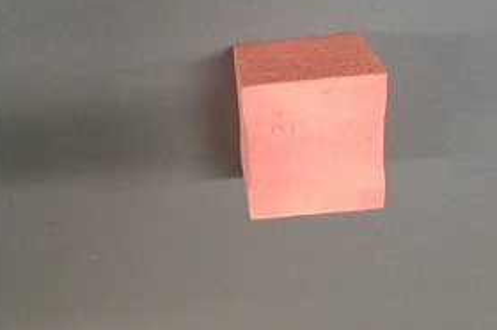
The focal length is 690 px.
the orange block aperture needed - 2.4 in.
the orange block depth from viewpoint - 11.2 in.
